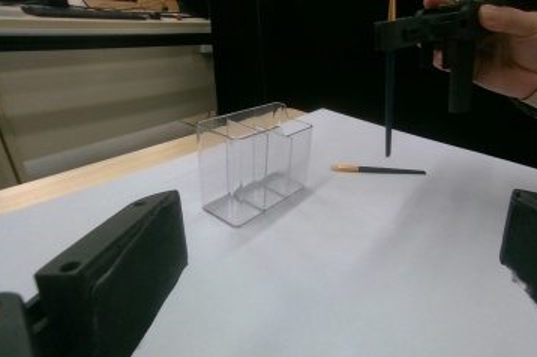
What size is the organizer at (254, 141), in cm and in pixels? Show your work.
Actual size ~ 12.2 cm
Edges: (252, 108), (259, 213)
Size in the image = sqrt((259 - 252)**2 + (213 - 108)**2) = 105 px
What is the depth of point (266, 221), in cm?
35.7
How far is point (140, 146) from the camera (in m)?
1.634
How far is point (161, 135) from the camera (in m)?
1.728
